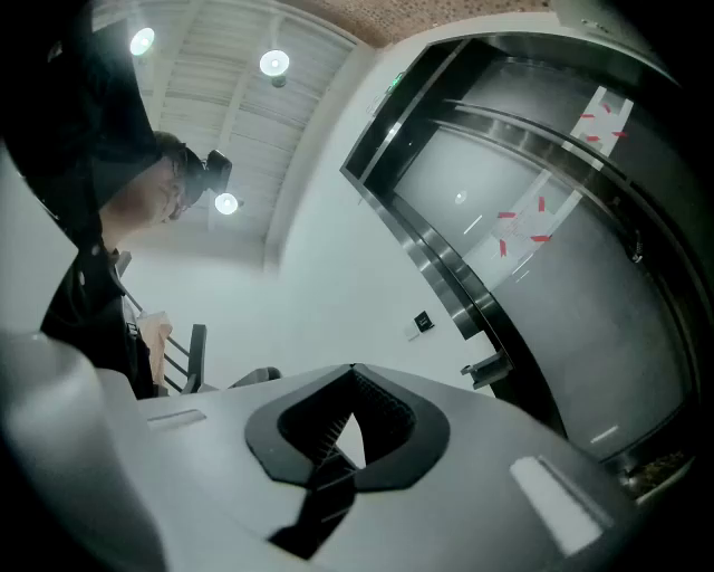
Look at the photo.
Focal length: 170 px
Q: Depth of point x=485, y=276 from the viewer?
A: 773 mm
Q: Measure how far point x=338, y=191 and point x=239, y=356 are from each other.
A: 3365 mm
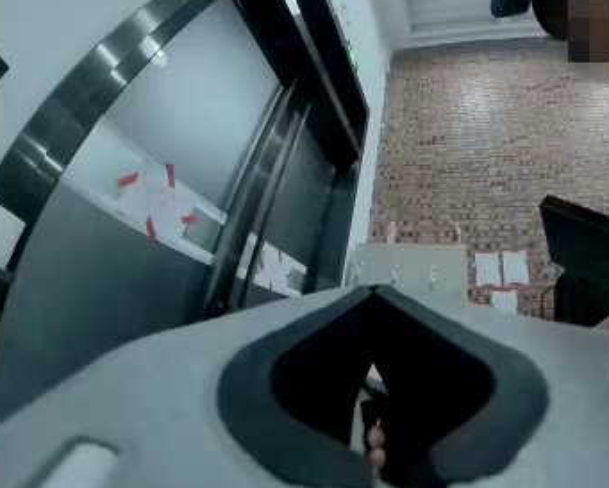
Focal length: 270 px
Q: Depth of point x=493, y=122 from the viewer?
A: 2428 mm
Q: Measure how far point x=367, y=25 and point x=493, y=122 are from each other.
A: 2186 mm
